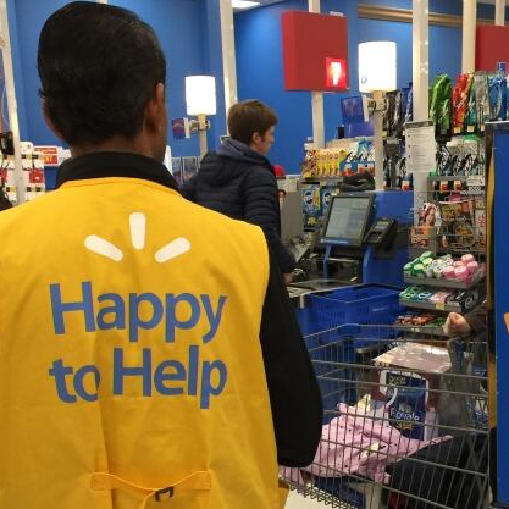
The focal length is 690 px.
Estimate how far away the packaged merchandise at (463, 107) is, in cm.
389.2
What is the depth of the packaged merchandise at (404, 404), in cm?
204.5
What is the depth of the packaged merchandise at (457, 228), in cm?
359.0
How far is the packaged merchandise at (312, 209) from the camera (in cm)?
557.8
